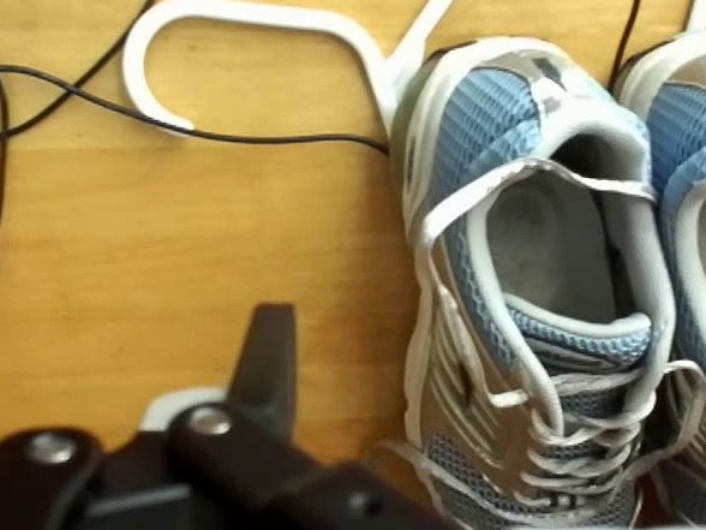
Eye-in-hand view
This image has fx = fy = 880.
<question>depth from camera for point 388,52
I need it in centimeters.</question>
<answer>37.3 cm</answer>
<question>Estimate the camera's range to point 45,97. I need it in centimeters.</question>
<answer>37.5 cm</answer>
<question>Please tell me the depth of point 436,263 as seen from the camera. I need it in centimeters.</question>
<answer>32.2 cm</answer>
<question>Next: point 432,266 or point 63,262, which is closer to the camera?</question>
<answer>point 432,266</answer>
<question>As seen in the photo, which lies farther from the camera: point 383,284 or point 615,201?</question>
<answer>point 383,284</answer>
